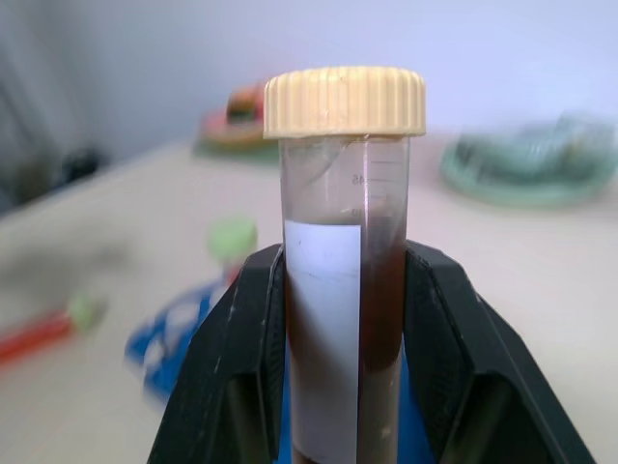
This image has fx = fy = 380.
Q: Which of the spot at pixel x=350, y=282 and the spot at pixel x=243, y=250 is at the front, depth-wise?
A: Closer: the spot at pixel x=350, y=282
Q: So how far away from us is the spot at pixel x=321, y=357 in this picture? Give it in inches.
A: Depth: 3.2 in.
Q: Measure the spot at pixel x=321, y=273 to the spot at pixel x=321, y=357, straight line. Give it in inches.
A: Somewhere around 0.8 in.
Q: How far away from the viewer does the spot at pixel x=284, y=130 sit? Give it in inches.
A: Around 3.0 in.
Q: the depth at the spot at pixel x=389, y=243? Give it in inches.
A: Maybe 3.1 in.
Q: What's the depth of the spot at pixel x=383, y=307 in this frame? Give it in inches.
A: The camera is 3.1 in from the spot at pixel x=383, y=307.
